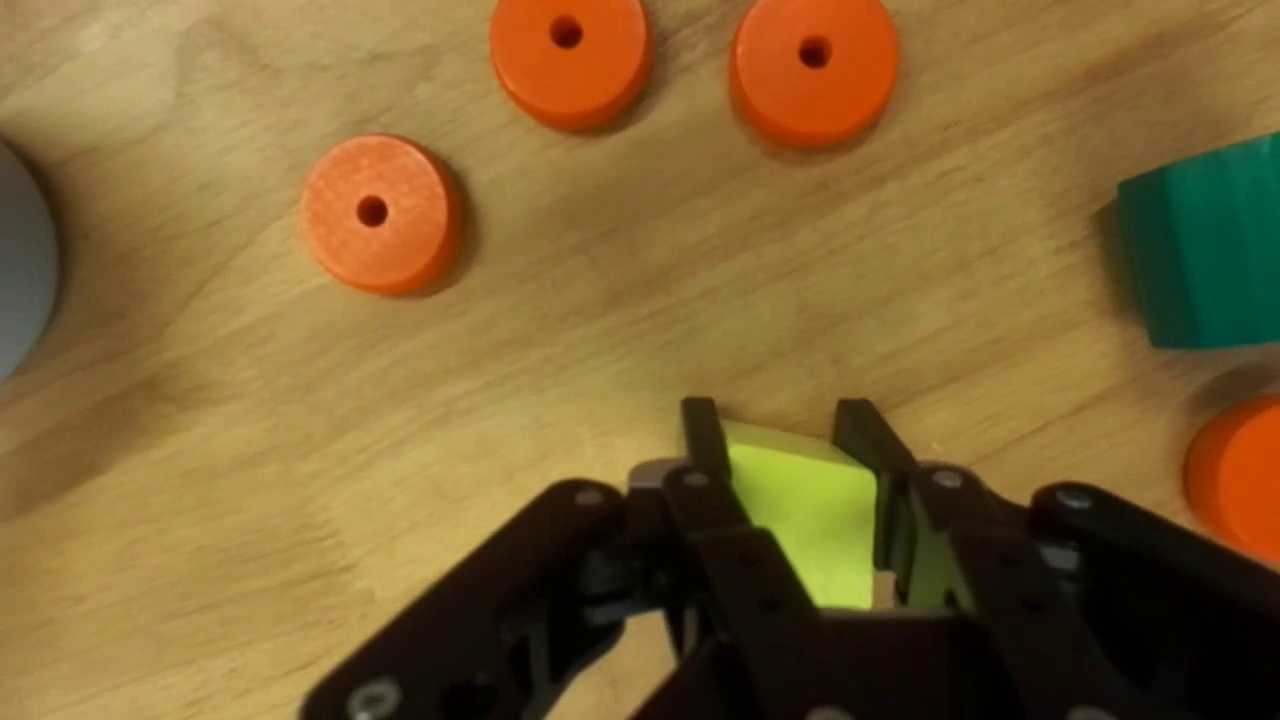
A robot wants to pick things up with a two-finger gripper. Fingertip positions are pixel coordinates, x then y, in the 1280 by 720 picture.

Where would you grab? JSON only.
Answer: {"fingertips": [[350, 332], [432, 103]]}

